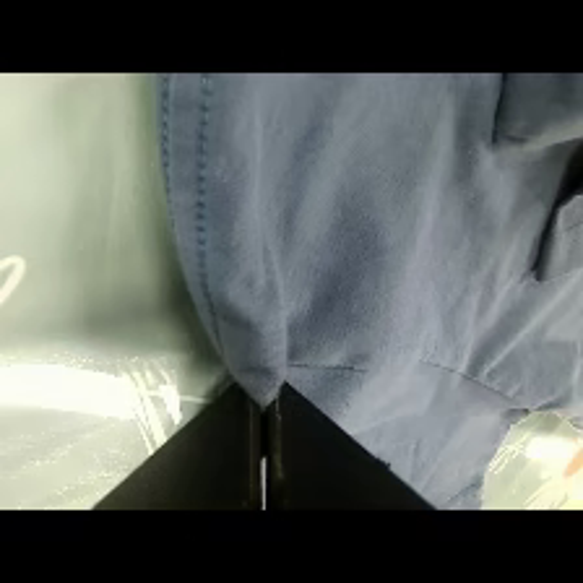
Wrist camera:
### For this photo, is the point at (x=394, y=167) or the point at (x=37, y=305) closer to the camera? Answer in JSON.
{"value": "point at (x=37, y=305)"}

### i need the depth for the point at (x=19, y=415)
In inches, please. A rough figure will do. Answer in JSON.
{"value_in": 6}

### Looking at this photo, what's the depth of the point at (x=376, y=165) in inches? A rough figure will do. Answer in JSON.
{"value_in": 6}

